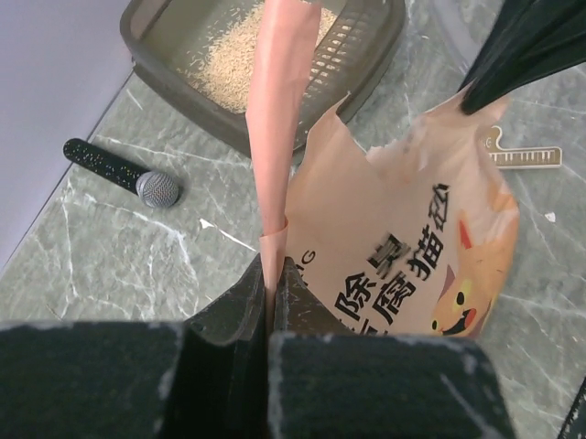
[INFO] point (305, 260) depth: 16.5 cm
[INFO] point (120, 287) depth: 48.6 cm
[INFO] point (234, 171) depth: 48.1 cm
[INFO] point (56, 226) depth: 56.2 cm
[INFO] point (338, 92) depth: 37.8 cm
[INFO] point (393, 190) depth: 19.4 cm
